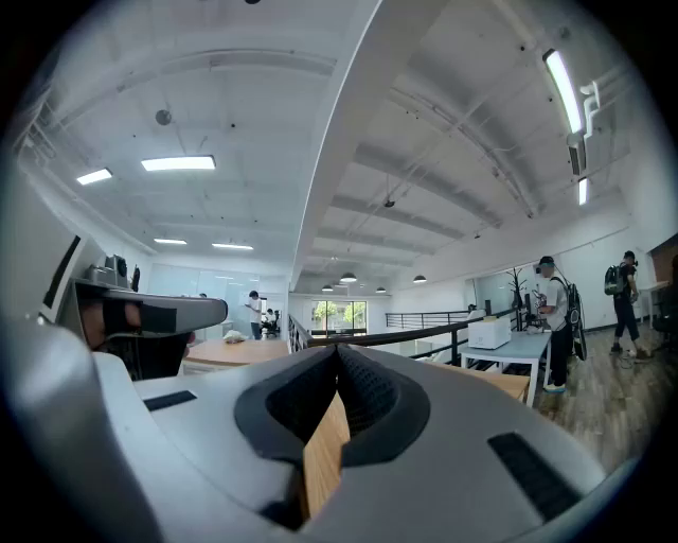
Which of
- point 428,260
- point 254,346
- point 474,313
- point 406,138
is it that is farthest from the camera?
point 428,260

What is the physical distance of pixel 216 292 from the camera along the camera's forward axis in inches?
176.49

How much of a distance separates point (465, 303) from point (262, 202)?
7.057 metres

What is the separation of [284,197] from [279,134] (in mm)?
1579

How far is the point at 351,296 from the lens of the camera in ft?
22.256

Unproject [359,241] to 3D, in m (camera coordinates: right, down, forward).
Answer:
(0.625, -0.892, 5.130)

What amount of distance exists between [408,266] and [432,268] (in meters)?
1.119

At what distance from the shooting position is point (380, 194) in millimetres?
3344

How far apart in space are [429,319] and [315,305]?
465.2 centimetres

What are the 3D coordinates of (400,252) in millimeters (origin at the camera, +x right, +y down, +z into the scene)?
(2421, -630, 6151)

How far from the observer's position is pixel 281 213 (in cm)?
396.9

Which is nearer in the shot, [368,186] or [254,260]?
[368,186]

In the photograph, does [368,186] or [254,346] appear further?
[368,186]

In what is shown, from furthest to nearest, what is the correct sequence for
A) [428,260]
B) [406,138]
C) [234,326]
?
[428,260]
[234,326]
[406,138]

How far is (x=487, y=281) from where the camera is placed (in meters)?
4.380

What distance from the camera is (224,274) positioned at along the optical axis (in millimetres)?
4740

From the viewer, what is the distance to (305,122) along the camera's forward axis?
1.770m

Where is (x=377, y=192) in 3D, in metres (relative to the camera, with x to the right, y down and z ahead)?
(0.818, -1.675, 3.274)

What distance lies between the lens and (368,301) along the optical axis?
6925mm

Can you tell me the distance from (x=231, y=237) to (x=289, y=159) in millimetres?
3814

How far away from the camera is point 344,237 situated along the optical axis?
5010 mm

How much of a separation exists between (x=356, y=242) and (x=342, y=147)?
430.2cm

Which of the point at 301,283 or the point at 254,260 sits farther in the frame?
the point at 301,283
